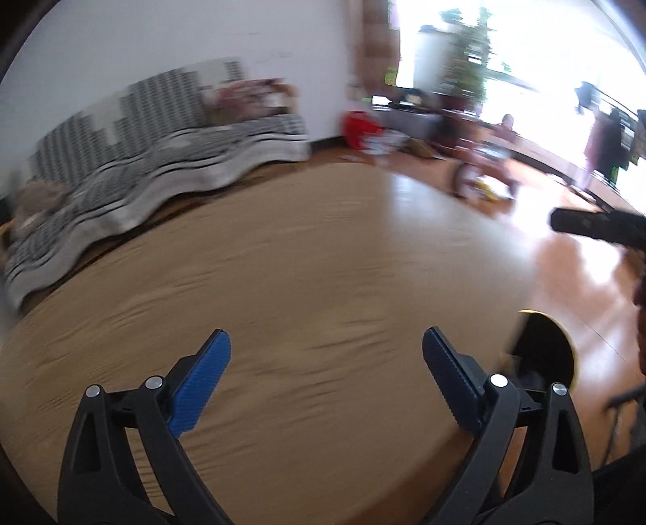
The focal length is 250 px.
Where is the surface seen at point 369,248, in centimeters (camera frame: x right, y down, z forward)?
(6.2, -1.8, 33.3)

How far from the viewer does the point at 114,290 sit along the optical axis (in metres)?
0.292

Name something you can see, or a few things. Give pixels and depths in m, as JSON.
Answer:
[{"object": "striped blanket", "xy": [169, 162], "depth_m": 0.757}, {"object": "round wooden table", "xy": [314, 283], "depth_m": 0.291}]

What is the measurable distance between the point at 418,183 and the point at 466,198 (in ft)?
3.747

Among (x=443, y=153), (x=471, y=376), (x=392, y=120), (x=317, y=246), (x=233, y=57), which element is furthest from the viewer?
(x=392, y=120)

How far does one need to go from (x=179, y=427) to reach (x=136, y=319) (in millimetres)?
283

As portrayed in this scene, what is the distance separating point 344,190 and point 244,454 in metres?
0.450

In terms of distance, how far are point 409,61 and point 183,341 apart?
9.405 ft

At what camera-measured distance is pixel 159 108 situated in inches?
37.63

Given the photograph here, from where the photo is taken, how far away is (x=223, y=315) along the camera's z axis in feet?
0.853

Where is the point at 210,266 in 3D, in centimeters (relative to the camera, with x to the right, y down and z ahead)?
(-15.9, 0.6, 32.3)

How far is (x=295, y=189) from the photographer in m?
0.484

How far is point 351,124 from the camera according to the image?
2010 mm

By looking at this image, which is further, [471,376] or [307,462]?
[307,462]

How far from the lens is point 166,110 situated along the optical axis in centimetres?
98.7

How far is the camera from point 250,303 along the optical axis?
10.72 inches

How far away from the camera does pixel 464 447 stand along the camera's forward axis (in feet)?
0.453

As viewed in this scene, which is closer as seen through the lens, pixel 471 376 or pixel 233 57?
pixel 471 376
